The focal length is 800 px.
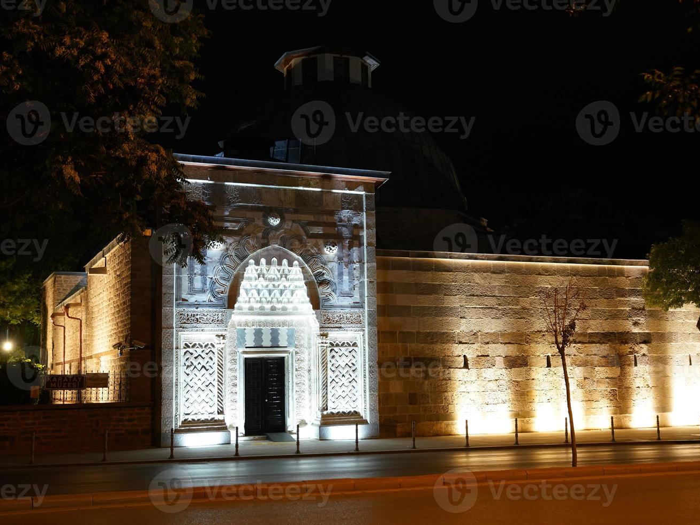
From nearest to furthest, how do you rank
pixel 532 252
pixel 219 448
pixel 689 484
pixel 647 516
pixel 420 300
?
pixel 647 516, pixel 689 484, pixel 219 448, pixel 420 300, pixel 532 252

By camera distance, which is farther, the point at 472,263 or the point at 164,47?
the point at 472,263

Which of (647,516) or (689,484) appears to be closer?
(647,516)

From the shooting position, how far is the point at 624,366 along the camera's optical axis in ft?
86.2

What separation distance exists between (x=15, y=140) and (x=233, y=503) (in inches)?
357

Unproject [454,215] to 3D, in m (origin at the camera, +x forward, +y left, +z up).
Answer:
(35.69, -4.66, 2.08)

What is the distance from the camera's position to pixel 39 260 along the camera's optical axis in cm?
4766

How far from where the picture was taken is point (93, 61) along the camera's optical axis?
14789 millimetres

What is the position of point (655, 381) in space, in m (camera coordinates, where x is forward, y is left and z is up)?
(26.56, -10.08, -3.93)

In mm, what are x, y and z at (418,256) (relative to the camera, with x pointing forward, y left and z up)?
(24422, -2065, 170)

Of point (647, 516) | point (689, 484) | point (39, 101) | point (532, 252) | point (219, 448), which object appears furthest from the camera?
point (532, 252)

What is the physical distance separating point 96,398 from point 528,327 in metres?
13.4

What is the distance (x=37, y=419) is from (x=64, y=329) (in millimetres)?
12961

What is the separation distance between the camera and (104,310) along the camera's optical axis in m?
26.5

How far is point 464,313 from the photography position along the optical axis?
81.1 ft

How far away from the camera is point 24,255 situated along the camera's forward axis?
47438mm

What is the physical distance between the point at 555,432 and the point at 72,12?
1829 centimetres

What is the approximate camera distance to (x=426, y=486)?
1255 centimetres

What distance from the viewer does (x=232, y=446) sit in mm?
21016

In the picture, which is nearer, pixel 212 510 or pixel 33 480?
pixel 212 510

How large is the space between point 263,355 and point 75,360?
445 inches

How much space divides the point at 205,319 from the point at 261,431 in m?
3.68

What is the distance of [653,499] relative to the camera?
35.9 ft
